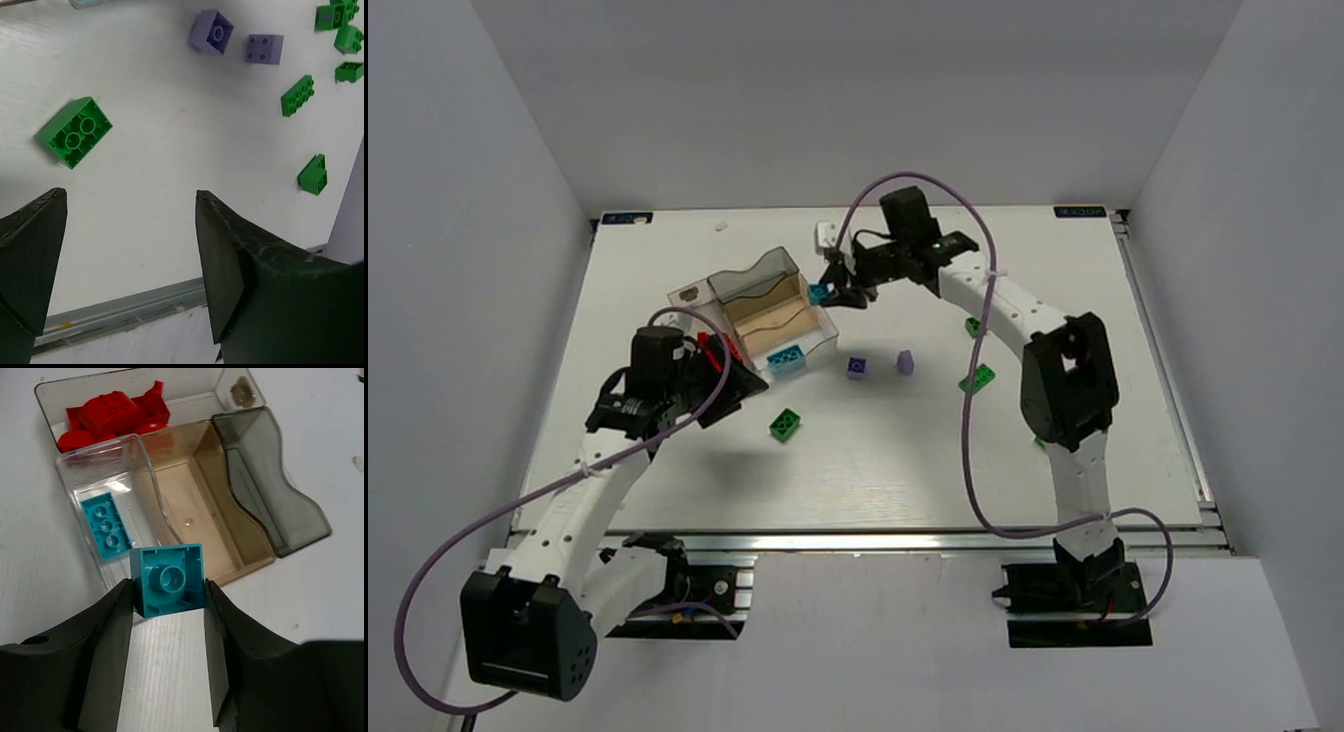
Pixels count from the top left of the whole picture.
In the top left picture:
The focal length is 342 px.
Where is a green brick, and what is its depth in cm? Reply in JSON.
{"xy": [74, 132], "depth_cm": 25.3}
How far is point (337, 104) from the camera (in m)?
0.58
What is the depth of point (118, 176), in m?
0.32
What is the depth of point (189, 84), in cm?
34.3
